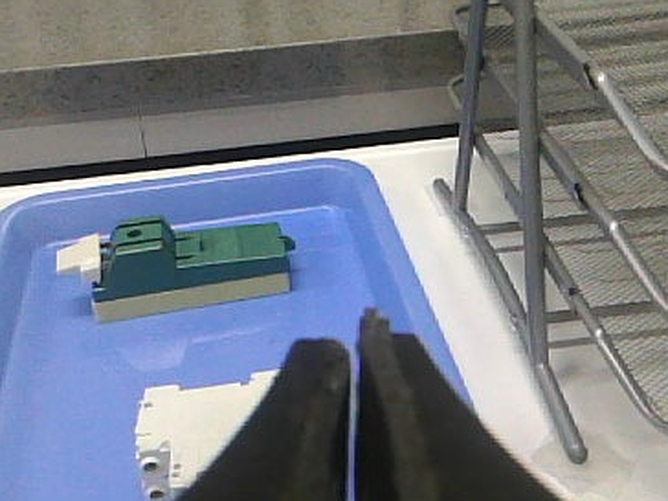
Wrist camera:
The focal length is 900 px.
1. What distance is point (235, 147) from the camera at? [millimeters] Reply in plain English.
729 mm from the camera.
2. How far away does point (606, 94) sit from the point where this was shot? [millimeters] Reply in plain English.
Around 358 mm.
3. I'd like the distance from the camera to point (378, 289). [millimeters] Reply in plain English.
It's about 551 mm away.
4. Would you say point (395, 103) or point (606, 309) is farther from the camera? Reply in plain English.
Point (395, 103) is more distant.
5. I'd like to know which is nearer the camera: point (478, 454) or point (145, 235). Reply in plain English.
That would be point (478, 454).
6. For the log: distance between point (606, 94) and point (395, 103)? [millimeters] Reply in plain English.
Around 371 mm.
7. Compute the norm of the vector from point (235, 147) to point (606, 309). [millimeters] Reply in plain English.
Best guess: 340 mm.
